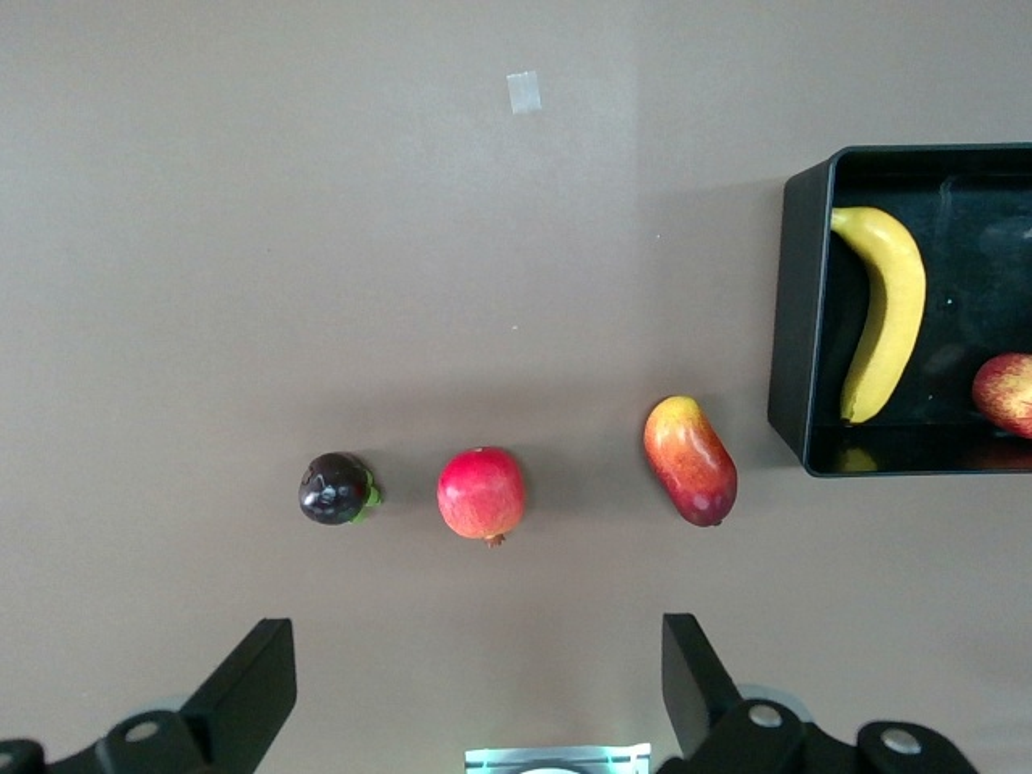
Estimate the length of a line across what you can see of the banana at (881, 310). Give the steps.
True size: about 16.3 cm
Endpoints: (876, 209), (886, 403)
Apparent size = sqrt((886 - 876)^2 + (403 - 209)^2) = 194 px
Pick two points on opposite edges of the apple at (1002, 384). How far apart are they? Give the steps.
True size: about 6.2 cm
Endpoints: (1002, 355), (1002, 428)
Apparent size = 428 - 355 = 73 px
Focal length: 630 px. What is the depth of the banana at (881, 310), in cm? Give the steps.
Distance = focal length * true size / apparent size = 630 * 16.3 / 194 = 52.9 cm
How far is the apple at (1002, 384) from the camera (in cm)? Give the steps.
Distance = focal length * true size / apparent size = 630 * 6.2 / 73 = 53.5 cm
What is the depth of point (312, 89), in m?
0.50
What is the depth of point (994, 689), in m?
0.64
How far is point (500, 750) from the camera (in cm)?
65.9
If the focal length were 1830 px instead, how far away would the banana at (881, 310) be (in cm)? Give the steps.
Distance = focal length * true size / apparent size = 1830 * 16.3 / 194 = 153.8 cm
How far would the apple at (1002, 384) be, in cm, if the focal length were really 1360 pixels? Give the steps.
Distance = focal length * true size / apparent size = 1360 * 6.2 / 73 = 115.5 cm
